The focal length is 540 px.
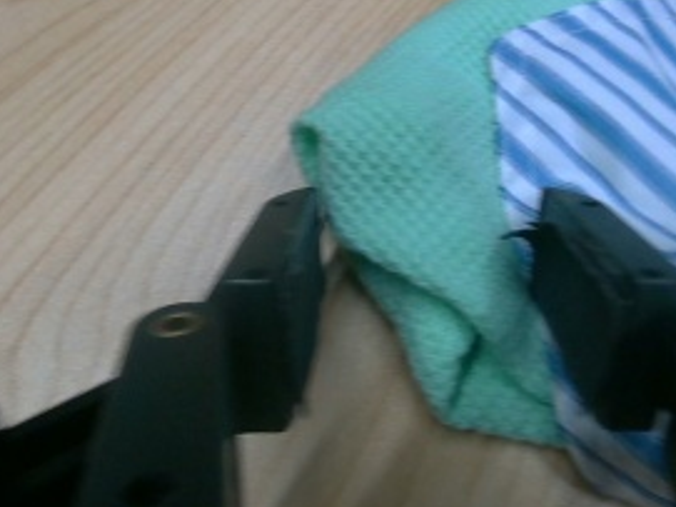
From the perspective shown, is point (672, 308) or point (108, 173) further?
point (108, 173)

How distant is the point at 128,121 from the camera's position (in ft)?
0.42

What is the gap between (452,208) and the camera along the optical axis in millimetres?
92

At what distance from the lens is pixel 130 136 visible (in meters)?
0.12

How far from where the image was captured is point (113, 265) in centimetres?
11.3

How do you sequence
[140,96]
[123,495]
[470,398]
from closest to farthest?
[123,495], [470,398], [140,96]

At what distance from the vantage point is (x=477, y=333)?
89mm

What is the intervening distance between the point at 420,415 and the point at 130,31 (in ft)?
0.38

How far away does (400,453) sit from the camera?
3.83 inches

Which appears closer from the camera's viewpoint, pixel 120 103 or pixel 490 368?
pixel 490 368

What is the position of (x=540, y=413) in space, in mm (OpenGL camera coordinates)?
(33, -26, -86)

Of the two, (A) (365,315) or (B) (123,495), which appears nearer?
(B) (123,495)

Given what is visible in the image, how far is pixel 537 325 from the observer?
89 mm

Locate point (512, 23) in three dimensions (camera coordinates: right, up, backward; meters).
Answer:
(0.037, 0.048, -0.109)

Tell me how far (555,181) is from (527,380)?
1.46 inches

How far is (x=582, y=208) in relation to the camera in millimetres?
85

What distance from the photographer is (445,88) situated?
10.1 cm

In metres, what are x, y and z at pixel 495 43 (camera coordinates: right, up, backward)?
(0.032, 0.042, -0.106)

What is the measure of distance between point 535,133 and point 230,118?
0.224 ft

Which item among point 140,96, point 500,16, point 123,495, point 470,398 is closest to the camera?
point 123,495

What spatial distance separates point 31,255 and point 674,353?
0.384 ft

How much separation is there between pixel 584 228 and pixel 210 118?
86mm
